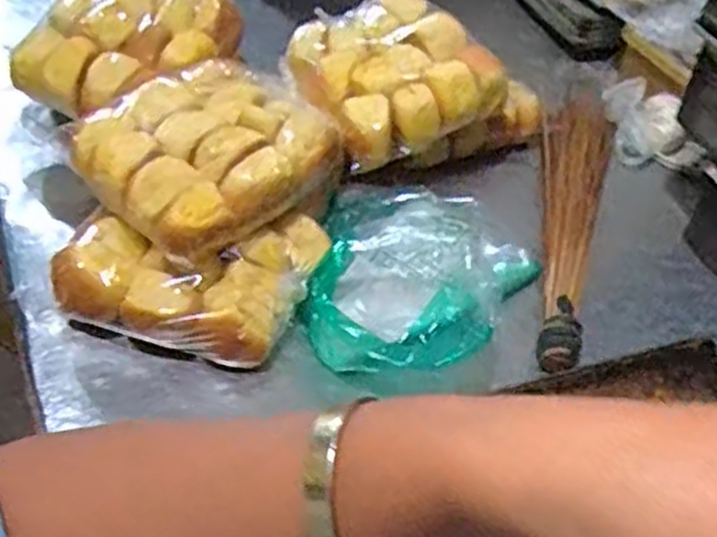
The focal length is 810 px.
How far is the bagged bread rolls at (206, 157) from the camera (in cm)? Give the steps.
Edge pixels: (106, 209), (301, 97)
Physical span ≈ 18.3 cm
Span in pixels = √((301 − 106)² + (209 − 97)²) = 225 px
Distance = focal length × physical span ÷ span in pixels = 810 × 18.3 ÷ 225 = 65.9 cm
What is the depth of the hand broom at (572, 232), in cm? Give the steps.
Edge pixels: (581, 94), (556, 372)
Physical span ≈ 26.2 cm
Span in pixels = √((581 − 556)² + (372 − 94)²) = 279 px
Distance = focal length × physical span ÷ span in pixels = 810 × 26.2 ÷ 279 = 76.1 cm
